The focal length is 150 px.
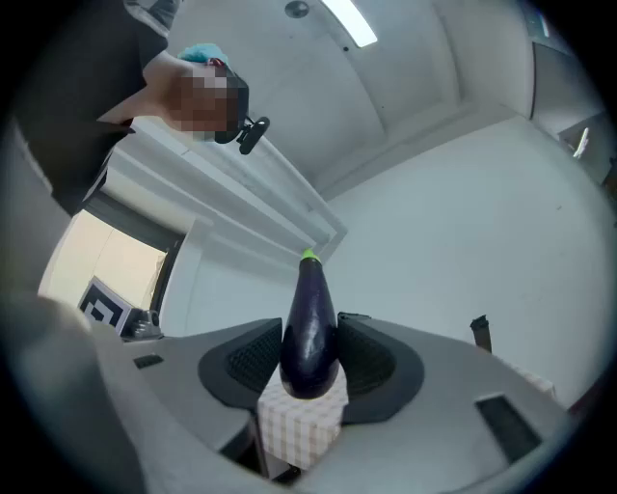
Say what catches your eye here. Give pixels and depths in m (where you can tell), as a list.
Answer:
- eggplant (309, 328): 0.103 m
- table (299, 422)

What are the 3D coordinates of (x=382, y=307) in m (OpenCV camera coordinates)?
(0.502, 0.425, 0.898)

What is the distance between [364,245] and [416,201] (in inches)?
22.93

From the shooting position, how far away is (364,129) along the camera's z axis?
170.7 cm

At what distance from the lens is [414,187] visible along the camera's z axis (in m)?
1.07

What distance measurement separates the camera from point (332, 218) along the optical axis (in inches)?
46.40

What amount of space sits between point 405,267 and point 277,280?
97.7 centimetres

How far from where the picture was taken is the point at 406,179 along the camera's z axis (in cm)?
114.6

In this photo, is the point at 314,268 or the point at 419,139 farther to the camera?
the point at 419,139

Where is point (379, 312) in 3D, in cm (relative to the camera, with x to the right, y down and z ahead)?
(48.2, 45.8, 89.6)

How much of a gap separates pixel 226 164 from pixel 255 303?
0.89 metres

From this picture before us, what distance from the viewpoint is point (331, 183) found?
201.3 cm

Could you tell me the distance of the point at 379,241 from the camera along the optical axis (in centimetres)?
111.0

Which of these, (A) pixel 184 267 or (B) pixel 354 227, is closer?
(A) pixel 184 267

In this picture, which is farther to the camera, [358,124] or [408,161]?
[358,124]

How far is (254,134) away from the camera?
0.29 metres

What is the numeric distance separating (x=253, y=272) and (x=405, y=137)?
242.1 centimetres

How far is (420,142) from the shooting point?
133.0 centimetres
